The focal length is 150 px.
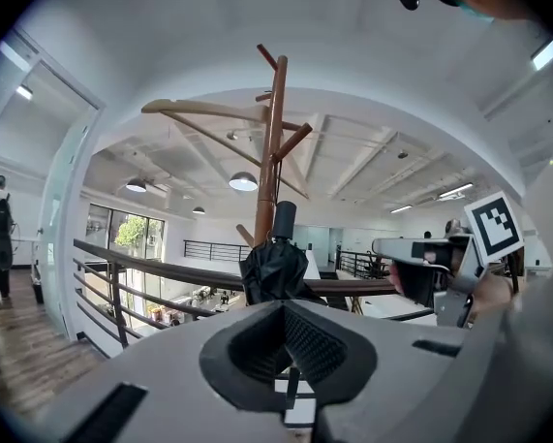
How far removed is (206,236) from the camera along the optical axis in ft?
20.356

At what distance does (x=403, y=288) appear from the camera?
16.2 centimetres

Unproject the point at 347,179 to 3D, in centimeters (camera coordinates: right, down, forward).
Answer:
(233.2, -140.2, 450.1)

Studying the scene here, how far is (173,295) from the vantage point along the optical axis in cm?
457.3

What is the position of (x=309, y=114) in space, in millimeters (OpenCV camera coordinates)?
(632, -2092, 2493)

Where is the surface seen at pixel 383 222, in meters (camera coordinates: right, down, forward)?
(4.850, -0.003, 5.800)

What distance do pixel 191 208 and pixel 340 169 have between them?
6019 mm

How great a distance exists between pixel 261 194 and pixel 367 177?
17.445ft

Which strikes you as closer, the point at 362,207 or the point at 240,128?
the point at 240,128

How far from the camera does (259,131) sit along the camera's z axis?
2.820 m

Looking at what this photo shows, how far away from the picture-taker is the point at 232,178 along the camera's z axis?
244.1 cm

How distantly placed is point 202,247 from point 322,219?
538.1 centimetres

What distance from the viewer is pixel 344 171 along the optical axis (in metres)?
4.403

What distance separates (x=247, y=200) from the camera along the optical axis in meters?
6.008

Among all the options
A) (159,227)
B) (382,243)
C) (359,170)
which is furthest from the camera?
(159,227)

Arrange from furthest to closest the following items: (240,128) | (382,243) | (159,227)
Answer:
(159,227), (240,128), (382,243)

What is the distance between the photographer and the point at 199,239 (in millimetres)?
6191

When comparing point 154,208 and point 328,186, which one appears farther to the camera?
point 328,186

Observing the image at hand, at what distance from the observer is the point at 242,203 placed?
19.752ft

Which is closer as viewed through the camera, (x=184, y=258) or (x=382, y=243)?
(x=382, y=243)

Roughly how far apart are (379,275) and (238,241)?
5.396 m

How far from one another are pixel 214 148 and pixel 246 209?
2.923 meters

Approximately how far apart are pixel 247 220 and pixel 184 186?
111.20 inches
